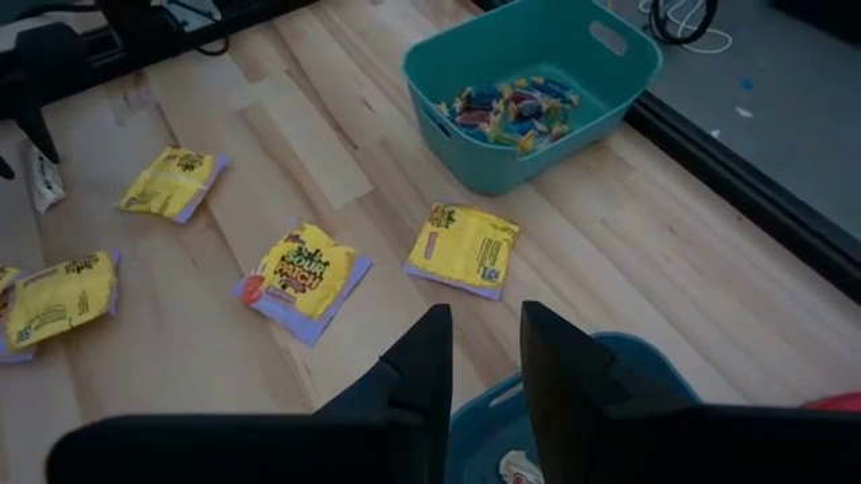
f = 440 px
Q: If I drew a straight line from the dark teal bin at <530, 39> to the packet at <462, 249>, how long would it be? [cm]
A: 25
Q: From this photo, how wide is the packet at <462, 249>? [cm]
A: 8
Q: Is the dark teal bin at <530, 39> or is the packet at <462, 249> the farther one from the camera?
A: dark teal bin
